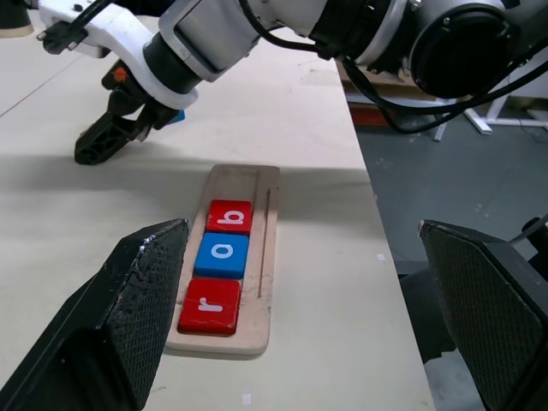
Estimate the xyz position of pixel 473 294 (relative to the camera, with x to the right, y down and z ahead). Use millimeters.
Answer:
(45, 20, 76)

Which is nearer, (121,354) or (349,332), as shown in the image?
(121,354)

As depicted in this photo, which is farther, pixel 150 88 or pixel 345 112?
pixel 345 112

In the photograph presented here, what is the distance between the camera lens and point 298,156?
0.34 metres

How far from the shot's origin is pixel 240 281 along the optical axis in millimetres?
219

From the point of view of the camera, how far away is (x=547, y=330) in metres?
0.06

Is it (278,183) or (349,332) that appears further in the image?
(278,183)

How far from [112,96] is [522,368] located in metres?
0.30

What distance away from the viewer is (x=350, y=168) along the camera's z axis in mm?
334

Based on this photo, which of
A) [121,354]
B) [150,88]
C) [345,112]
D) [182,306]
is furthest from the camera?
[345,112]

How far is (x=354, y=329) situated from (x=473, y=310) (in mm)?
141

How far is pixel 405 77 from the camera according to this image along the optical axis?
25.3 centimetres

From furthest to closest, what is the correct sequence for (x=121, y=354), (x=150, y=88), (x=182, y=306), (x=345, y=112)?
(x=345, y=112)
(x=150, y=88)
(x=182, y=306)
(x=121, y=354)

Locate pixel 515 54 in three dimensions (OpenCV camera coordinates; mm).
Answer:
(157, -100, 218)

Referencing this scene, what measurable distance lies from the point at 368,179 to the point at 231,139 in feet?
0.49

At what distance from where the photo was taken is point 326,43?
0.803 feet

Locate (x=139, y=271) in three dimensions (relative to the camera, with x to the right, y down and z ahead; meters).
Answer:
(-0.028, 0.013, 0.069)

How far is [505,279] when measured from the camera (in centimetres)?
6.7

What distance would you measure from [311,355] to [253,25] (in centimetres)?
21.8

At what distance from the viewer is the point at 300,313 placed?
0.21 m

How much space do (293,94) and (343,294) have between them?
1.056ft

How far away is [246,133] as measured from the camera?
37.4cm

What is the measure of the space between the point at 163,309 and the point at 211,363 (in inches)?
4.81
